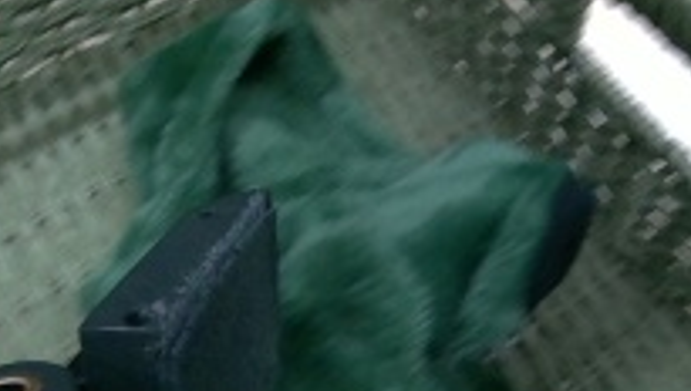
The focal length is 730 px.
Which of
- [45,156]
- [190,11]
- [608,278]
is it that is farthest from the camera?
[190,11]

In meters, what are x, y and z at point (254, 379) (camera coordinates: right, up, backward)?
(-0.011, -0.023, -0.095)

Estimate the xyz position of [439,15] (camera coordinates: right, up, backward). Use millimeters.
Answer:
(35, 65, -263)

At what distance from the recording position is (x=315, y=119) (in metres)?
0.247

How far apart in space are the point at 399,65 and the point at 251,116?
73 millimetres

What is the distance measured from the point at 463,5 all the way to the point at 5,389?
0.657ft

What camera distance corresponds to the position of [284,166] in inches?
9.07

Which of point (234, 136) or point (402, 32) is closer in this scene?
point (234, 136)

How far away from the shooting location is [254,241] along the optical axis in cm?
9.4

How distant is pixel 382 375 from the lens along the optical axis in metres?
0.160

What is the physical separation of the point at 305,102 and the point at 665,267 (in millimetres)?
128

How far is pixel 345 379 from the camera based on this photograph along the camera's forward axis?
16.1 centimetres

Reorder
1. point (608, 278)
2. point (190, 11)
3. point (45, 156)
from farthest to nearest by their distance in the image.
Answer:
point (190, 11) → point (45, 156) → point (608, 278)

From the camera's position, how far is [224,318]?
8.4 cm

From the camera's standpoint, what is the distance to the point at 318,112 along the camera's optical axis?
24.9 cm

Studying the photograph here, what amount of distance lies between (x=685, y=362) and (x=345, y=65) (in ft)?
0.539

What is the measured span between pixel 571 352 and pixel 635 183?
5.8cm

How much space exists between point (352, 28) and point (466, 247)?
5.98 inches

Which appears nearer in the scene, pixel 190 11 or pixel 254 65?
pixel 254 65

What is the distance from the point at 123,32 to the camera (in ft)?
1.003

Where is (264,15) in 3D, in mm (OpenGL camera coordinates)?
(-25, 57, -237)

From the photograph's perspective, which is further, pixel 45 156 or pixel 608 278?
pixel 45 156

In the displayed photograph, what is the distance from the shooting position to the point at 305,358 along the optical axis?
164 millimetres
